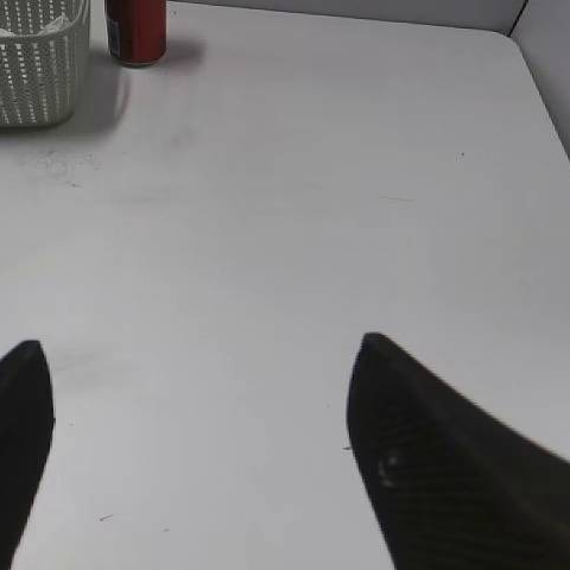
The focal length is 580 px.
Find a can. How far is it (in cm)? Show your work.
Location: (134, 20)
Endpoints: (108, 33), (165, 33)
Span in the image = 165 - 108 = 57 px
Real span ≈ 5.2 cm
Depth = focal length * real span / span in the image = 580 * 5.2 / 57 = 52.9 cm
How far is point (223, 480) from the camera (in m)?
0.308
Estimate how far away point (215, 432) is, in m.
0.324
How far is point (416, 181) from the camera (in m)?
0.468
